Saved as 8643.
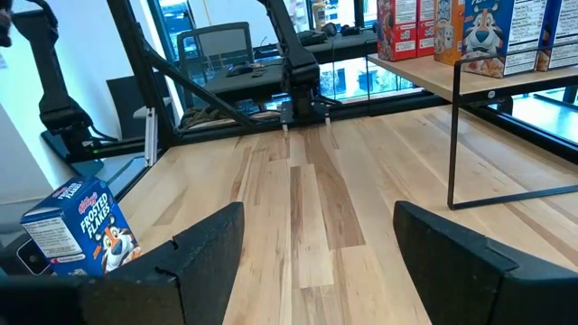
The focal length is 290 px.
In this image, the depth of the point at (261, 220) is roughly 0.414 m.
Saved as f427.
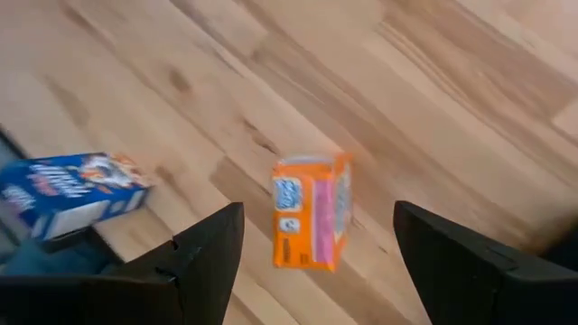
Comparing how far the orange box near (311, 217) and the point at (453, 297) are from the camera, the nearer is the point at (453, 297).
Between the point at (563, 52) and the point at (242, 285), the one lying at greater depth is the point at (242, 285).
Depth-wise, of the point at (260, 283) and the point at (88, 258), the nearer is the point at (260, 283).
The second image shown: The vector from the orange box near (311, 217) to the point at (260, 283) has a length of 0.200 m.
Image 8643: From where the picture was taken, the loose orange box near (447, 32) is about 0.428 m away.
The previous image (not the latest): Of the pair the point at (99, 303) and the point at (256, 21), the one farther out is the point at (256, 21).
